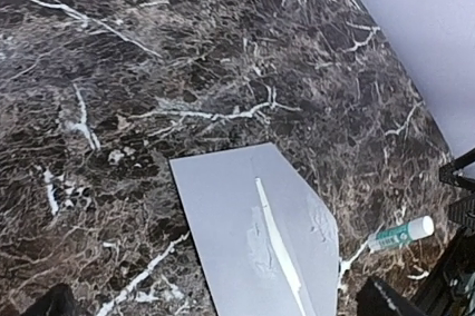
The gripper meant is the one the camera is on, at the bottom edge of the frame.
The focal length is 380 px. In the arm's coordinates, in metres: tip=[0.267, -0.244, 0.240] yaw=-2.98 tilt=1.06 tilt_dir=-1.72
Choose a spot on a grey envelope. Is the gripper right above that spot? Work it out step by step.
Grey envelope: pixel (265, 233)
Where the gripper would land: (78, 305)
Gap right in the picture ≈ 0.174 m
Gap up in the picture ≈ 0.080 m
Picture right, in the arm's axes = (cos(yaw), sin(yaw)) = (cos(-2.98), sin(-2.98)) = (-0.987, -0.161)
Picture up, in the arm's axes = (-sin(yaw), cos(yaw)) = (0.161, -0.987)
Move = gap right × picture right + gap up × picture up = 0.174 × (-0.987, -0.161) + 0.080 × (0.161, -0.987) = (-0.159, -0.107) m
Goal = tip + move = (0.267, -0.244) + (-0.159, -0.107) = (0.108, -0.351) m
Length of the move = √((-0.159)² + (-0.107)²) = 0.192 m
Lined up (within 0.02 m)? 0.192 ≥ 0.02, so no
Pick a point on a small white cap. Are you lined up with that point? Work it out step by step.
Small white cap: pixel (422, 227)
Where the gripper would land: (78, 305)
Gap right in the picture ≈ 0.341 m
Gap up in the picture ≈ 0.073 m
Picture right, in the arm's axes = (cos(yaw), sin(yaw)) = (cos(-2.98), sin(-2.98)) = (-0.987, -0.161)
Picture up, in the arm's axes = (-sin(yaw), cos(yaw)) = (0.161, -0.987)
Move = gap right × picture right + gap up × picture up = 0.341 × (-0.987, -0.161) + 0.073 × (0.161, -0.987) = (-0.325, -0.127) m
Goal = tip + move = (0.267, -0.244) + (-0.325, -0.127) = (-0.058, -0.371) m
Length of the move = √((-0.325)² + (-0.127)²) = 0.349 m
Lined up (within 0.02 m)? 0.349 ≥ 0.02, so no
